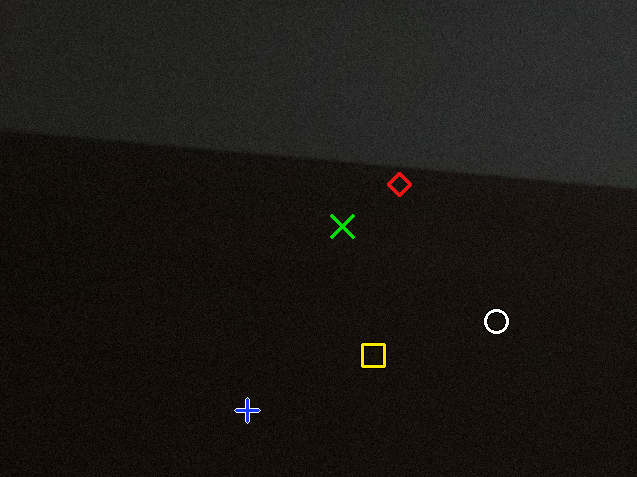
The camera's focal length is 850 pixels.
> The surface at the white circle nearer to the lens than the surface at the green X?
Yes
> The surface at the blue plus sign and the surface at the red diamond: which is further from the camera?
The surface at the red diamond
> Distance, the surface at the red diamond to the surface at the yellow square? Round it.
20 cm
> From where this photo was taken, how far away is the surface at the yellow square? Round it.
43 cm
